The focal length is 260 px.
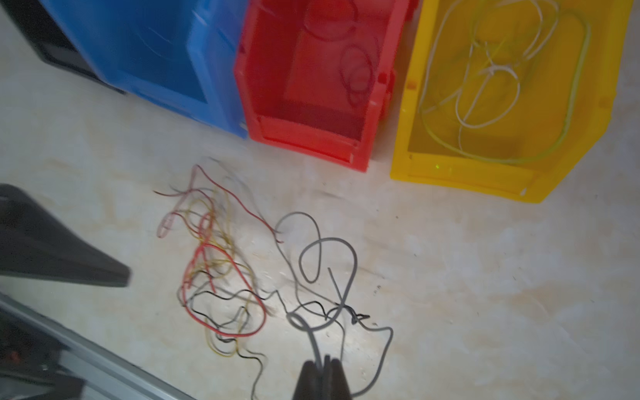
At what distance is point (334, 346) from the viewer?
10.70 inches

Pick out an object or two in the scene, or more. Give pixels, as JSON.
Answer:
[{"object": "grey strand", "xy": [329, 240]}]

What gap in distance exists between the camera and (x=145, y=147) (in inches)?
12.84

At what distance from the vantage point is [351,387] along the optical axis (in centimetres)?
26.7

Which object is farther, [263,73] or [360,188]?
[360,188]

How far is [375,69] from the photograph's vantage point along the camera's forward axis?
261mm

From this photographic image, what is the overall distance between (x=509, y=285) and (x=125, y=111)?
1.526 ft

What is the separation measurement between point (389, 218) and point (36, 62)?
50.0 cm

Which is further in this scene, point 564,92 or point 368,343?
point 368,343

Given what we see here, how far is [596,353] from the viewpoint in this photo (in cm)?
22.0

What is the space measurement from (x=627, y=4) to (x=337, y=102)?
0.20m

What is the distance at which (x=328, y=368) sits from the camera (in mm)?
84

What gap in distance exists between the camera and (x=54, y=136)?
0.36m

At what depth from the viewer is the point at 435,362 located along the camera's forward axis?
0.25 m

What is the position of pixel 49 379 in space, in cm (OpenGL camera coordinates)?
(-15.2, -9.4, -14.0)

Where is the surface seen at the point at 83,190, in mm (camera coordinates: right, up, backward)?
(-313, 11, -347)

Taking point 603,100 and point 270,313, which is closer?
point 603,100

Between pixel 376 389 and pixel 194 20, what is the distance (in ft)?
1.11
